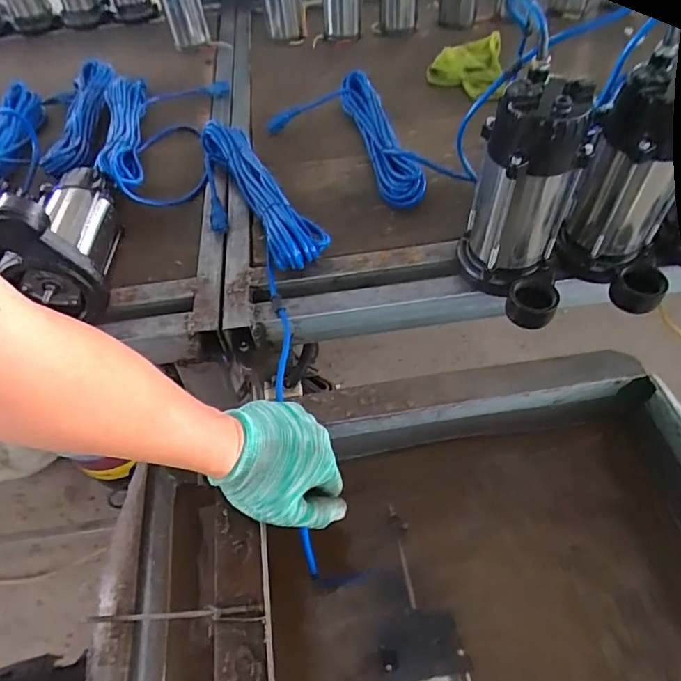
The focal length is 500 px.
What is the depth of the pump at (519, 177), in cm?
55.8
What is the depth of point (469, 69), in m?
0.978
